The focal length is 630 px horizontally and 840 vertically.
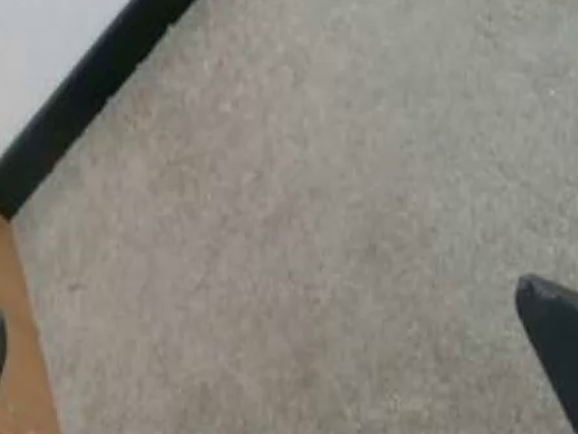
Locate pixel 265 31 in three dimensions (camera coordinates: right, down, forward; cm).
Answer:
(-2.8, -15.0, 69.0)

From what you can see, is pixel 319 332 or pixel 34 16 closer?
pixel 319 332

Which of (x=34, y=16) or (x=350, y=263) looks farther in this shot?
(x=34, y=16)

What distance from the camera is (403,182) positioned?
1.704ft

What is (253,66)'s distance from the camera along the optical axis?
67.0 centimetres

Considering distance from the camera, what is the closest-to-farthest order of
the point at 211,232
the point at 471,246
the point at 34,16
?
the point at 471,246 < the point at 211,232 < the point at 34,16

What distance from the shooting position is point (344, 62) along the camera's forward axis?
24.11 inches

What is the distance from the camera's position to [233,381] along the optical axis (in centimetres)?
49.6

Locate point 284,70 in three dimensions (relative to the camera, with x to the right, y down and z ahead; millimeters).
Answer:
(-6, -110, 646)

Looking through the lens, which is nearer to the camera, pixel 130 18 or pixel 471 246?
pixel 471 246

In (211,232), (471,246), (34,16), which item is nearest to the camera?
(471,246)

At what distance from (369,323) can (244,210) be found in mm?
162

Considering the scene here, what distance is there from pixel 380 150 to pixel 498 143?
0.092m

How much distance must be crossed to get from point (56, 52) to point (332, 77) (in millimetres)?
362

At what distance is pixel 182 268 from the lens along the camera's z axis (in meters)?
0.580

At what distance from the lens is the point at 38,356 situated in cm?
60.3

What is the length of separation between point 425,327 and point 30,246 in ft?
1.538

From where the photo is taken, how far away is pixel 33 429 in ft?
1.704

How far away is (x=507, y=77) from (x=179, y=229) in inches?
11.91

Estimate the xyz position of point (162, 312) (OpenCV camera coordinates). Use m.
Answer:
(-0.116, 0.066, 0.566)

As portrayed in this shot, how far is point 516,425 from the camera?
1.302 ft

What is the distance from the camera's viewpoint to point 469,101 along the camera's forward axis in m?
0.529
